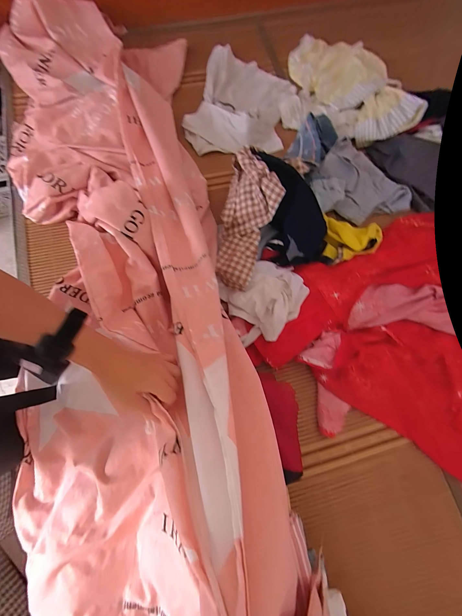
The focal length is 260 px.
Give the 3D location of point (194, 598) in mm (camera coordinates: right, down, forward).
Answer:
(-48, 379, 339)

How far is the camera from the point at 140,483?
456mm

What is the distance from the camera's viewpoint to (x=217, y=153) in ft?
2.570

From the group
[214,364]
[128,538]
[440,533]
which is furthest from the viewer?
[440,533]

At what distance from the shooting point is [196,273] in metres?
0.548

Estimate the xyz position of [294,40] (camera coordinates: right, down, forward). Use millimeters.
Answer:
(254, -1061, 1030)

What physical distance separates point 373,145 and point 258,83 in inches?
16.05

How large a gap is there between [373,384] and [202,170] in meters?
0.735

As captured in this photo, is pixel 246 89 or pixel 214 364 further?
pixel 246 89

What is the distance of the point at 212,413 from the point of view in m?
0.322

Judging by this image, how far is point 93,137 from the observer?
766mm

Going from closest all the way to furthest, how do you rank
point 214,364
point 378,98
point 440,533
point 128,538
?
point 214,364 < point 128,538 < point 440,533 < point 378,98

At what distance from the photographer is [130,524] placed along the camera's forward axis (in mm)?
442

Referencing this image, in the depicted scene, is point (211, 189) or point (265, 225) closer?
point (265, 225)

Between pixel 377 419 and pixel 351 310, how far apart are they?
0.269 meters

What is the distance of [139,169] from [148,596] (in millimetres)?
867

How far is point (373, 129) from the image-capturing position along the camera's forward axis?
2.502 feet

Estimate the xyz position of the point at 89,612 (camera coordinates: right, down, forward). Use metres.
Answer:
(-0.229, 0.493, 0.419)

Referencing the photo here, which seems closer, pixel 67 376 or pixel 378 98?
pixel 67 376

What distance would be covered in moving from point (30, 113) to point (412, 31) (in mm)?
1421

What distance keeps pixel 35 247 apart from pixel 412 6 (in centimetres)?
156.8

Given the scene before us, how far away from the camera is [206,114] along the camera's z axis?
764 mm

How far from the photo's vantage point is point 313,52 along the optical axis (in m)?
0.791
